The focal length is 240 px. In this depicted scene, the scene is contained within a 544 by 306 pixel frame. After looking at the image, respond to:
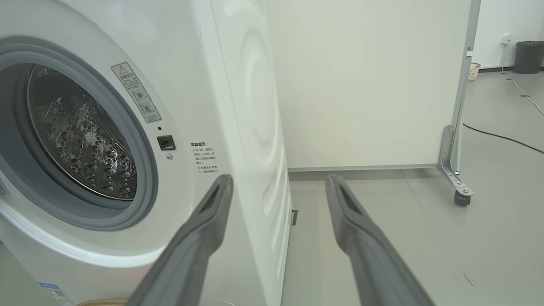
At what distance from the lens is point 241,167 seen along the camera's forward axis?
344 mm

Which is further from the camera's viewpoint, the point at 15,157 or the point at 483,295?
the point at 483,295

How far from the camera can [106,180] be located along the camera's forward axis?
58.3cm

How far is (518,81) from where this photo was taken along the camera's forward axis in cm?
209.2

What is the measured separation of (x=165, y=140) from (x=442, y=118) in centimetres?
91.0

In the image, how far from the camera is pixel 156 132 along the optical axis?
0.33 metres

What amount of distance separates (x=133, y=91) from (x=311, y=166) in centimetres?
77.2

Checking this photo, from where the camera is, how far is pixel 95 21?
26.8 centimetres

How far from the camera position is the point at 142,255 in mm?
432

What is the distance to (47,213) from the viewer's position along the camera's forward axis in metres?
0.43

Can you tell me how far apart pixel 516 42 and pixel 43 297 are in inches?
158.97

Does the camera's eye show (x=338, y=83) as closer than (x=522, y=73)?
Yes

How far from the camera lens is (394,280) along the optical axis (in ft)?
0.20

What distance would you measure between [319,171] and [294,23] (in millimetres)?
598

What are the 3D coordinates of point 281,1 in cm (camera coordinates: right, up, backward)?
(2.7, 46.6, -77.9)

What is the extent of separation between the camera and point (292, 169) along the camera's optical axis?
1.01 metres

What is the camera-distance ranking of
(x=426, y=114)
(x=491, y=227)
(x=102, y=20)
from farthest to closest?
(x=426, y=114) → (x=491, y=227) → (x=102, y=20)

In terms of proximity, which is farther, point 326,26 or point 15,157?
point 326,26

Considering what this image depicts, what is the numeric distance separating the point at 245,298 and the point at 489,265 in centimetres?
62.7

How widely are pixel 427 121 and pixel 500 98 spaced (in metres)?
1.47

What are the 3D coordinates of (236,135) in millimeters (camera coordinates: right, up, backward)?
(-52, 24, -335)

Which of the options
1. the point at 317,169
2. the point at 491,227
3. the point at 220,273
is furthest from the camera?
the point at 317,169

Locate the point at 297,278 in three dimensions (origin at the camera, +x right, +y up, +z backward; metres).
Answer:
(0.067, -0.342, -0.618)
